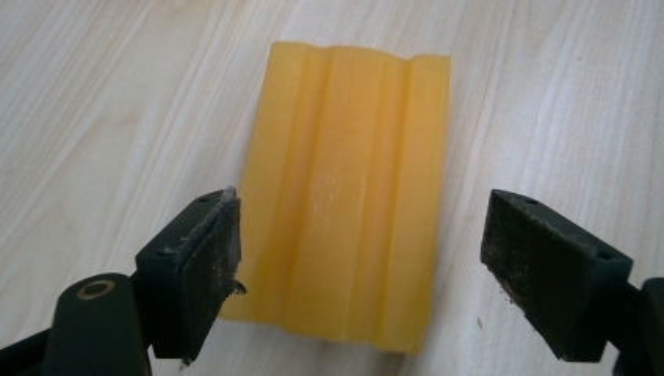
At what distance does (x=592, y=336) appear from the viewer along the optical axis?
6.8 cm

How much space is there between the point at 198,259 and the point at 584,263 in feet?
0.253

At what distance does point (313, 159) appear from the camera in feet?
0.399

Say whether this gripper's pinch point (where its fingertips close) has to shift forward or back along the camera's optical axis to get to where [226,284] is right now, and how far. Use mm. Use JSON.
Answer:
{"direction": "back", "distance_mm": 27}

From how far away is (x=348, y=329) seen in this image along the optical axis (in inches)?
4.27

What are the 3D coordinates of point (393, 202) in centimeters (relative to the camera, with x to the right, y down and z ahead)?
(2.1, 0.5, 11.6)

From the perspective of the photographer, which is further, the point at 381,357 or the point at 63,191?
the point at 63,191

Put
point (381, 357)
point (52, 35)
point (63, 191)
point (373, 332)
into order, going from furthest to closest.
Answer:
point (52, 35)
point (63, 191)
point (381, 357)
point (373, 332)

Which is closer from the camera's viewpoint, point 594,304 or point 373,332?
point 594,304

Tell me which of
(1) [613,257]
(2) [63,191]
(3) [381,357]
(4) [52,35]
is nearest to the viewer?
(1) [613,257]

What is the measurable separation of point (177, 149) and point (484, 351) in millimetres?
158

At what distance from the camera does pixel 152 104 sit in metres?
0.167

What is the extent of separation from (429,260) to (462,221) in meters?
0.040

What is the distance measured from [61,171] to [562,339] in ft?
0.670

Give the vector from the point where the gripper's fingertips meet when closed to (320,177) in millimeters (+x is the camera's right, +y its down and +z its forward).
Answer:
(-14, -11, 6)

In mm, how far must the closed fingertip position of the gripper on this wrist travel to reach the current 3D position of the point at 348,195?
8

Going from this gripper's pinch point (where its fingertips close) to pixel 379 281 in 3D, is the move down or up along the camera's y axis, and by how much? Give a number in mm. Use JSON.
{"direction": "down", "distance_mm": 23}

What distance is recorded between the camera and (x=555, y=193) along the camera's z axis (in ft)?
0.467

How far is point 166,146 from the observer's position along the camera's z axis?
6.34 inches

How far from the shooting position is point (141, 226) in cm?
15.3

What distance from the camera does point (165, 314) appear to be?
67 mm

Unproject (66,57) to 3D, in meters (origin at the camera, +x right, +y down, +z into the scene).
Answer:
(-0.140, -0.069, 0.177)

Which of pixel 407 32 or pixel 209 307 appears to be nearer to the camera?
pixel 209 307

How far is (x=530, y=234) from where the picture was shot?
8.0cm

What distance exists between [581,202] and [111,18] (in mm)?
246

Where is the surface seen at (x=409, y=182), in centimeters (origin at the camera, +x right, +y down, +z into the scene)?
(2.6, -0.2, 11.6)
